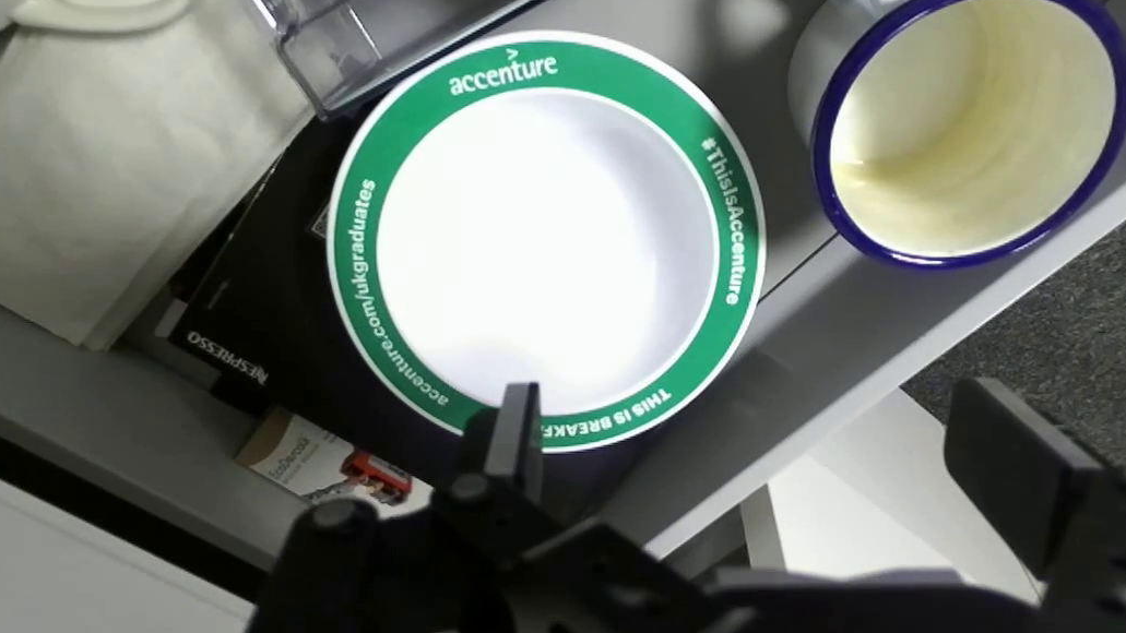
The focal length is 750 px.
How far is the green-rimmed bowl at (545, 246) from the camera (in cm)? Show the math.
Physical size ≈ 16.4 cm
Edge pixels: (332, 193), (761, 284)
Size in pixels = √((761 − 332)² + (284 − 193)²) = 439 px
Distance from the camera = focal length × physical size ÷ size in pixels = 750 × 16.4 ÷ 439 = 28.0 cm
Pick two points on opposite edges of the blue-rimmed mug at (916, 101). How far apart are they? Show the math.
Physical size ≈ 11.0 cm
Edge pixels: (792, 57), (1108, 169)
Size in pixels = √((1108 − 792)² + (169 − 57)²) = 335 px
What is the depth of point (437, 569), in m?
0.111
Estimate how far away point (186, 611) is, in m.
0.222
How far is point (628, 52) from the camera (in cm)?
26.0
